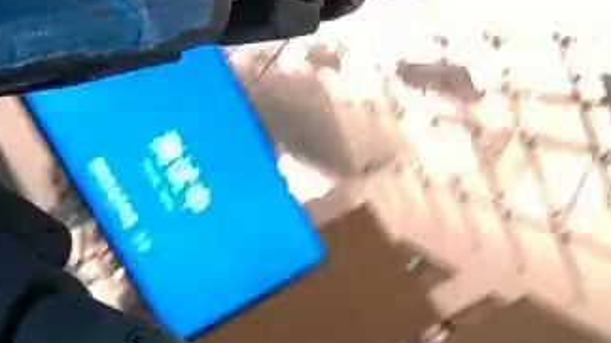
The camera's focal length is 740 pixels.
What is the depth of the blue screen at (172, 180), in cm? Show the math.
Physical size: about 33.2 cm
Endpoints: (97, 225), (262, 127)
Size in pixels = sqrt((262 - 97)^2 + (225 - 127)^2) = 192 px
Depth = focal length * physical size / size in pixels = 740 * 33.2 / 192 = 128.0 cm
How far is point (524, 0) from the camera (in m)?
3.522
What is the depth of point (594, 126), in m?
3.391
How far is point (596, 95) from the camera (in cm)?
331.0
